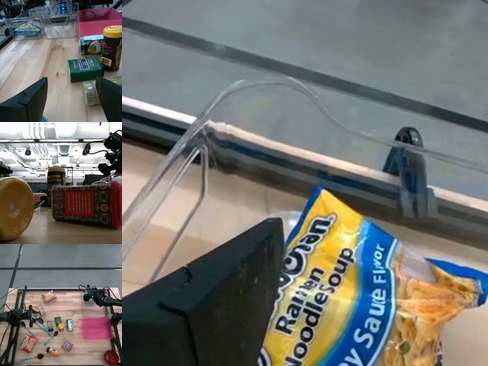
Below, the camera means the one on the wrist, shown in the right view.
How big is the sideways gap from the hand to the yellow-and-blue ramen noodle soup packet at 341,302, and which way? 0.020 m left.
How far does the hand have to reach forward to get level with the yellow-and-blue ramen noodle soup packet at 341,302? 0.048 m.
